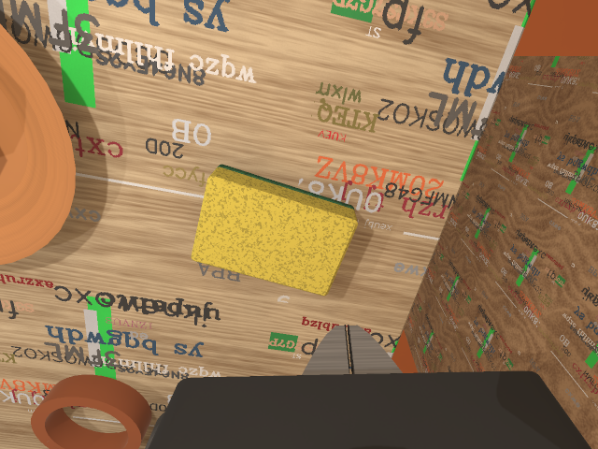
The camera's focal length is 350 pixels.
The distance between the camera and the plate seen at [2, 150] comes out to 24.5 centimeters.
The distance from the camera to the sponge seen at [272, 230] is 23.5 centimeters.
Of the point at [407, 158] and the point at [316, 316], the one in front from the camera's view is the point at [407, 158].
The segment joining the sponge seen at [272, 230] and the plate seen at [2, 150] has a length of 18.8 centimeters.
The point at [82, 319] and the point at [525, 261] sit about 55.4 centimeters from each other.
Depth comparison of the point at [333, 121] and the point at [525, 261]: the farther is the point at [525, 261].
